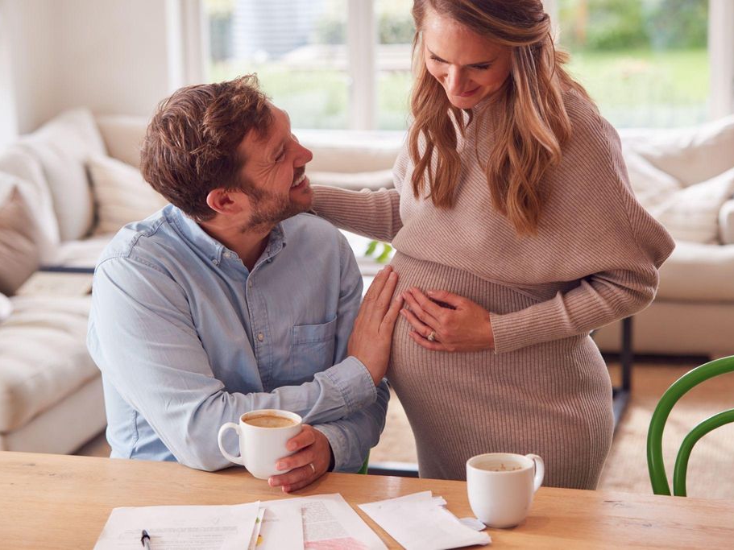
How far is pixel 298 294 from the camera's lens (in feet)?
5.34

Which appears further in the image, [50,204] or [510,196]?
[50,204]

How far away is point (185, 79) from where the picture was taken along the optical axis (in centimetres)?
548

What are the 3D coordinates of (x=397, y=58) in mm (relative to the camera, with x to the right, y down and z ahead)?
(168, -1188, 5304)

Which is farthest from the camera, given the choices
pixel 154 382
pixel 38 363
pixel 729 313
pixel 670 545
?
pixel 729 313

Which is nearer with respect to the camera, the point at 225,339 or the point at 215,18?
the point at 225,339

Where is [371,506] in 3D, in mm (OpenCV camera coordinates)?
(6, 296, 1235)

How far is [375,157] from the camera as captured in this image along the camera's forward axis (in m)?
4.74

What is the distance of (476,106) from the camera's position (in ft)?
5.11

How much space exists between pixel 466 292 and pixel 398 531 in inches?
20.1

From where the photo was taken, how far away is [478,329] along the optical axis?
1513 mm

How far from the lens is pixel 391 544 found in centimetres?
115

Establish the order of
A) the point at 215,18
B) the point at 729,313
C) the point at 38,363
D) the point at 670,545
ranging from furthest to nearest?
the point at 215,18
the point at 729,313
the point at 38,363
the point at 670,545

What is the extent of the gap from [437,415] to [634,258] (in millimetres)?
407

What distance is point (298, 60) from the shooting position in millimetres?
5408

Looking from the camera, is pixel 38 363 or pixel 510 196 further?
pixel 38 363

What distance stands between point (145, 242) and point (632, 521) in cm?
84

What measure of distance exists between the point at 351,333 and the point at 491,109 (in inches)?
17.1

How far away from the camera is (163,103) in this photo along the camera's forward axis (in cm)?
154

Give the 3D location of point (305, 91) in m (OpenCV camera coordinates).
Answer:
(-0.34, -1.03, 5.45)

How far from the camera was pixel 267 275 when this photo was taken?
5.33ft

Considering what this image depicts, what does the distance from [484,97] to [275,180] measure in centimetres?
36

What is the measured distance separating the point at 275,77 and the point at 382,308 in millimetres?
4068
